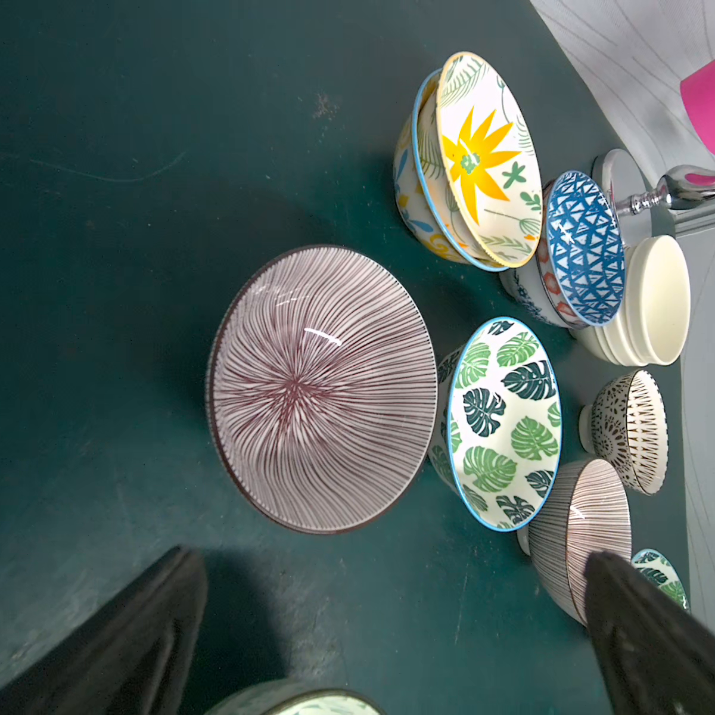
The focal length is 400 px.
Query: What's the range from the camera to the blue-rimmed bowl at column 497, row 433?
a: 23.5 inches
b: 11.2 inches
Result: b
Query: Is the blue-rimmed bowl at column 497, row 433 on the left or right of the gripper as seen in the photo?
a: left
b: right
Result: b
